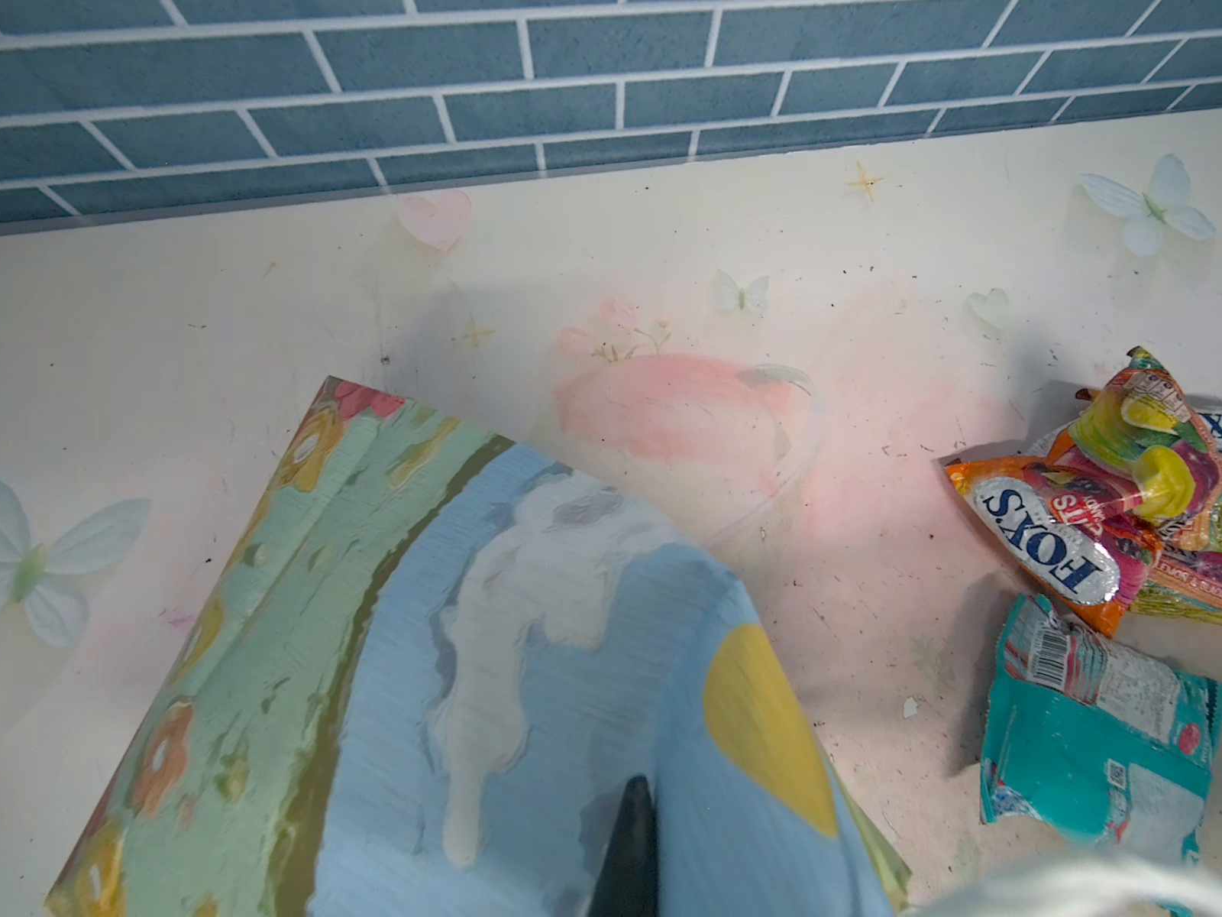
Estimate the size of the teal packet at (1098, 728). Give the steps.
True span ≈ 14.1 cm
Edge pixels: (990, 705), (1213, 754)
Span in the image = √((1213 − 990)² + (754 − 705)²) = 228 px
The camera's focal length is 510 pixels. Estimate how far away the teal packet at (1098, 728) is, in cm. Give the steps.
Distance = focal length × true span ÷ span in the image = 510 × 14.1 ÷ 228 = 31.5 cm
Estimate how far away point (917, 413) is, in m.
0.38
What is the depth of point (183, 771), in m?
0.13
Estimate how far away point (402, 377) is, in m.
0.35
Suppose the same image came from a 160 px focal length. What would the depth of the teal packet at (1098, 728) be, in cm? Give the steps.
Distance = focal length × true span ÷ span in the image = 160 × 14.1 ÷ 228 = 9.9 cm
